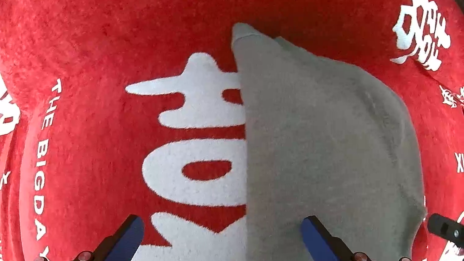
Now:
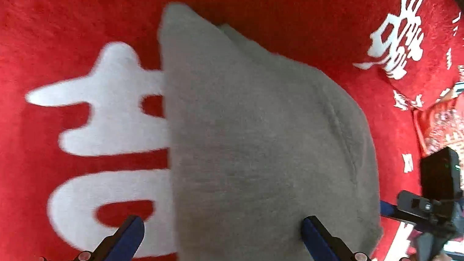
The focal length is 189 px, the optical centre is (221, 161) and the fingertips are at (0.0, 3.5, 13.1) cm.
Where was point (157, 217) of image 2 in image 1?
[232, 173]
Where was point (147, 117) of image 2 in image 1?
[227, 103]
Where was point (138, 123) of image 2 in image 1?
[220, 107]
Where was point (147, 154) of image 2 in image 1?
[227, 127]
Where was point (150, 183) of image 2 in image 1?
[229, 148]
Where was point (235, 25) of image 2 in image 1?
[286, 36]
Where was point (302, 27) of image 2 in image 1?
[336, 31]
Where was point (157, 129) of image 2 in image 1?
[234, 111]
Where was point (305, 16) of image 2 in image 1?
[335, 21]
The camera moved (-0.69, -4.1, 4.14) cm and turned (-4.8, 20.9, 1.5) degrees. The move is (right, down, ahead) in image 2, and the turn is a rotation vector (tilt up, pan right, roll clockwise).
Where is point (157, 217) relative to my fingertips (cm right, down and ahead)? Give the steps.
In image 1: (232, 173)
Lens distortion: small
Without the rotation = (232, 173) rotated by (4.8, -20.9, -1.5) degrees = (161, 158)
Shift in y = 158 - 217 = -59 px
Pixels from centre = 158 - 161 = -3 px
Depth = (focal length * move down - pixels from centre * move ahead) / shift = (189 * (-4.1) - (-3) * 4.14) / (-59) = (-774.9 - (-12.42)) / (-59) = -762.48 / (-59) = 12.9 cm
Right of the camera: about -4.7 cm
Down from the camera: about 4.1 cm
From the fingertips = (right, down, depth) - fingertips = (-4.7, 4.1, 12.9) - (0.0, 3.5, 13.1) = (-4.7, 0.6, -0.2) cm
Between the fingers? maybe
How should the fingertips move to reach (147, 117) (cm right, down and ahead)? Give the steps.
In image 1: (227, 103)
Lens distortion: small
Without the rotation = (227, 103) rotated by (4.8, -20.9, -1.5) degrees = (153, 82)
Shift in y = 82 - 117 = -35 px
Pixels from centre = 82 - 161 = -79 px
Depth = (focal length * move down - pixels from centre * move ahead) / shift = (189 * (-4.1) - (-79) * 4.14) / (-35) = (-774.9 - (-327.06)) / (-35) = -447.84 / (-35) = 12.8 cm
Right of the camera: about -5.4 cm
Down from the camera: about -3.2 cm
From the fingertips = (right, down, depth) - fingertips = (-5.4, -3.2, 12.8) - (0.0, 3.5, 13.1) = (-5.4, -6.7, -0.3) cm
Between the fingers? no
